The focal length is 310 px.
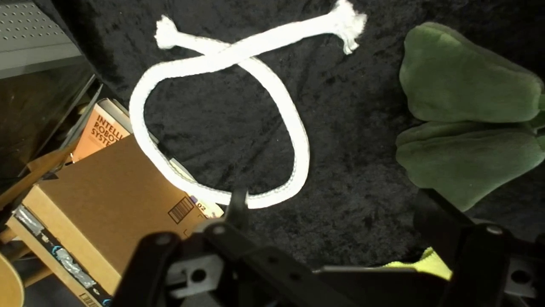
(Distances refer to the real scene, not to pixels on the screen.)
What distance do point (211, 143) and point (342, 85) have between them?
139mm

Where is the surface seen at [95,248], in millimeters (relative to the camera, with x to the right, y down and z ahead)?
(-345, 180, 603)

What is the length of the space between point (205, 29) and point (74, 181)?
53.0 cm

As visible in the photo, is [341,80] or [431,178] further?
[341,80]

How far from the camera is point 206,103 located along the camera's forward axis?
0.29 m

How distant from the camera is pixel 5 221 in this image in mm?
1031

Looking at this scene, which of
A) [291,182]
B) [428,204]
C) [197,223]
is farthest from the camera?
[197,223]

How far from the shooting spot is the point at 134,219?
0.69 m

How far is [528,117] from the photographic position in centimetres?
16.5

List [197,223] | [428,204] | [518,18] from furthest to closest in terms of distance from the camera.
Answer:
[197,223] > [518,18] > [428,204]

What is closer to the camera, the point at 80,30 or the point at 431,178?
the point at 431,178

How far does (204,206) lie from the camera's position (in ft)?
2.77

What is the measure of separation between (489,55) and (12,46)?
46.14 inches

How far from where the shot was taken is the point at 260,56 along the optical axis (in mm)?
252

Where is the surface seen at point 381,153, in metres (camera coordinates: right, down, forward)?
(0.087, -0.002, 0.253)

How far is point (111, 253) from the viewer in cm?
62.2

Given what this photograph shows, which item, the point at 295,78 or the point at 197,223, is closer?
the point at 295,78

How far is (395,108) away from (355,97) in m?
0.03

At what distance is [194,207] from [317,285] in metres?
0.80

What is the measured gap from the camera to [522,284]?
11.2cm

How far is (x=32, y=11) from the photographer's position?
100.8cm

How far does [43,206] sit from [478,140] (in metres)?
0.70

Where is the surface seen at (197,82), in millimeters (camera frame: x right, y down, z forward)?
(-70, -66, 284)
